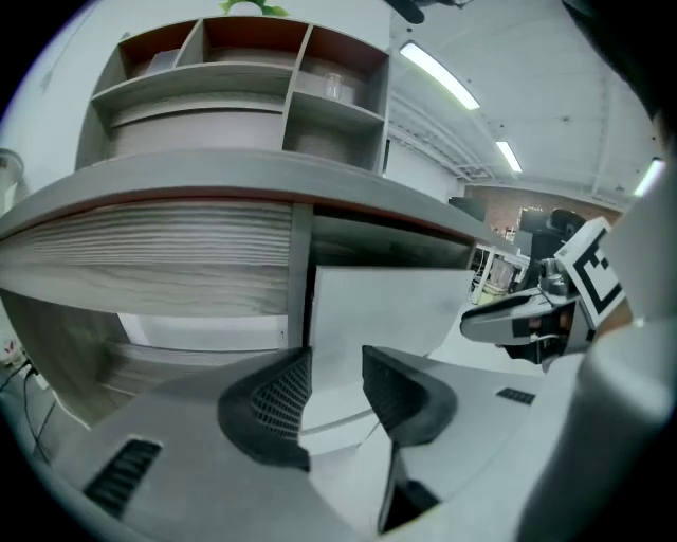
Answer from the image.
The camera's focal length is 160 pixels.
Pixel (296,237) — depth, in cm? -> 8.5
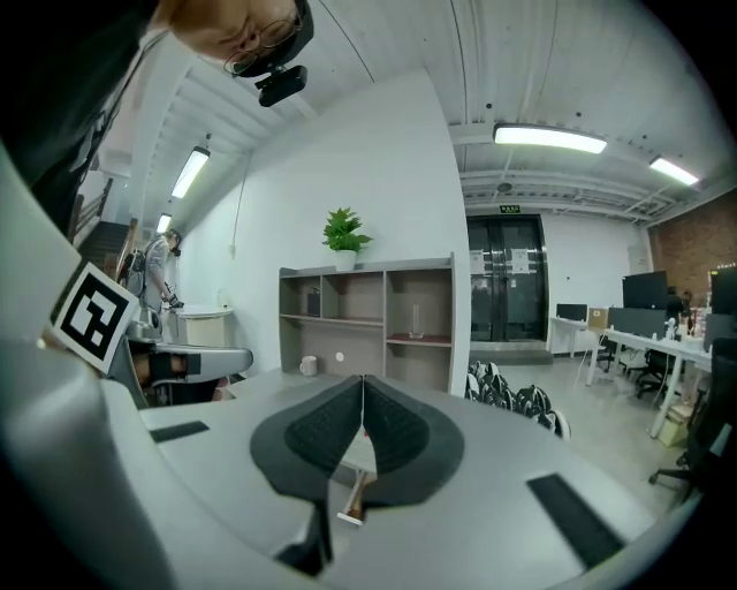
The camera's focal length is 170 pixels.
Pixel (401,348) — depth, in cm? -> 75.8
